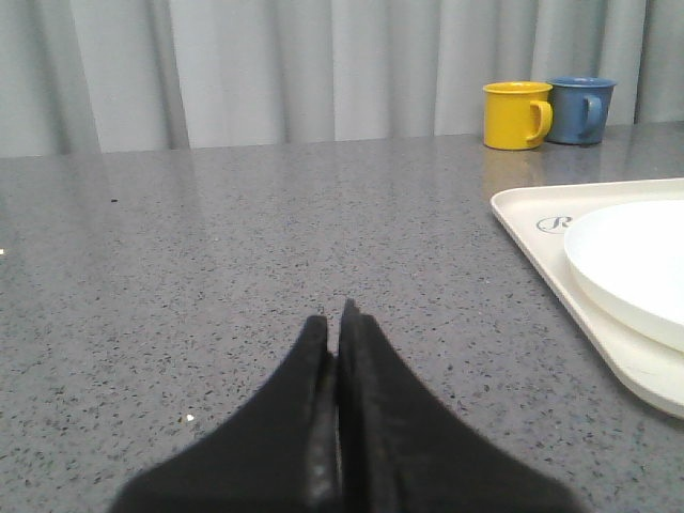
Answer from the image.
Is the point at (555, 191) set back farther from the camera than the point at (345, 112)? no
Measure how much further back the point at (36, 109) is relative to the point at (607, 481). [m] 0.504 meters
Give me the direct distance from the point at (479, 203) to the point at (555, 191). [m] 0.061 meters
What's the z-distance of the point at (479, 203) from the camera in m? 0.456 meters
Compute the depth of the point at (235, 388) in camera coordinates. [m] 0.245 meters
Any idea how far the point at (36, 109) is from the point at (345, 112) in m? 0.404 meters
